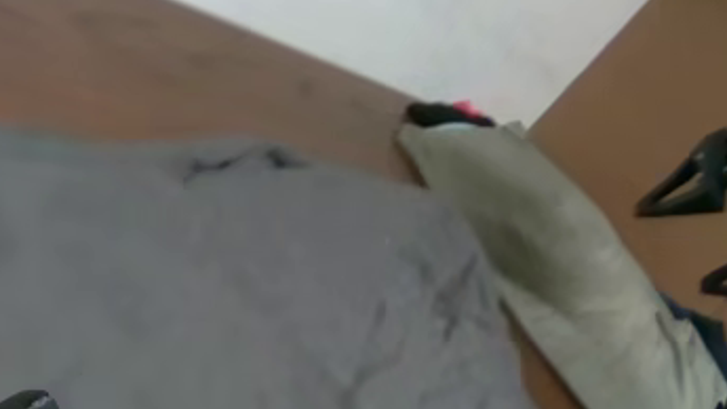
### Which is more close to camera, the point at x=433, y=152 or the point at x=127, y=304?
The point at x=127, y=304 is closer.

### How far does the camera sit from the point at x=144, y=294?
The depth is 35.5 centimeters.

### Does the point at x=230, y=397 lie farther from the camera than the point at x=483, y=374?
no

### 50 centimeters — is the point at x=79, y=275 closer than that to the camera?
yes

